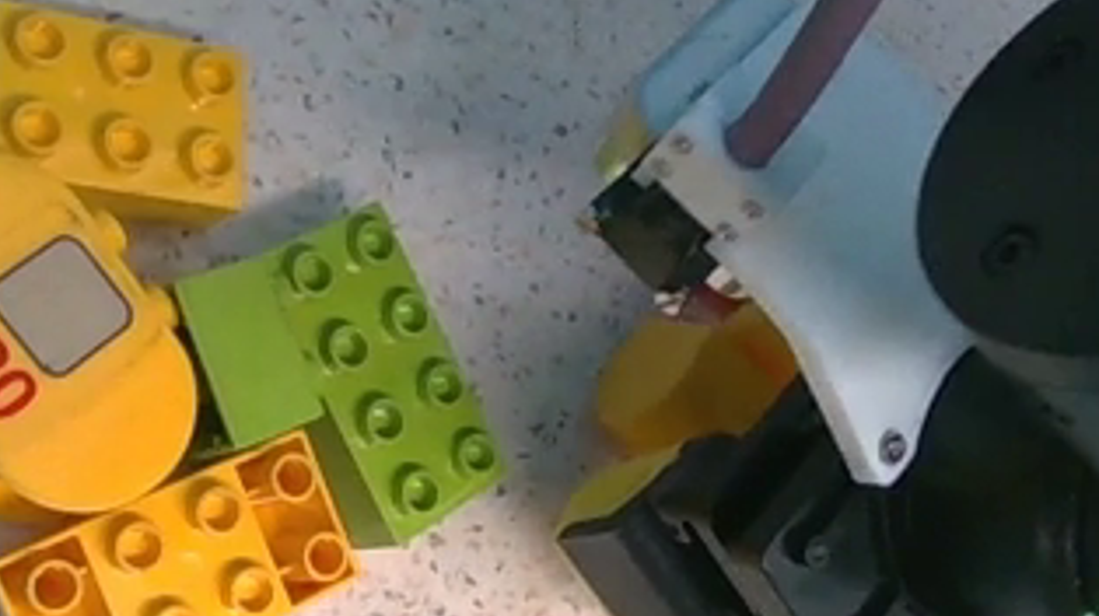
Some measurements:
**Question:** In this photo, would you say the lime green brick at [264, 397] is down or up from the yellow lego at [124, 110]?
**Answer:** down

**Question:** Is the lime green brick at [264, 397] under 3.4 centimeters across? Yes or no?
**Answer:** yes

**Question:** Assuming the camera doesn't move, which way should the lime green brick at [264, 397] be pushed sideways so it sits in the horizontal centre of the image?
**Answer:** right

